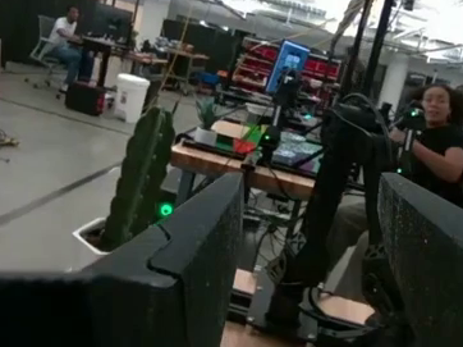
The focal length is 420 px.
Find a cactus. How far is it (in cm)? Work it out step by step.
Position in the image: (140, 179)
Endpoints: (120, 175), (159, 186)
Size in the image = √((159 - 120)² + (186 - 175)²) = 41 px
Physical size ≈ 6.2 cm
Depth = focal length × physical size / size in the image = 420 × 6.2 / 41 = 63.5 cm
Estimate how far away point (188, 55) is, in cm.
554.4
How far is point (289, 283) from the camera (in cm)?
72.9
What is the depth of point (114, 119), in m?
5.724
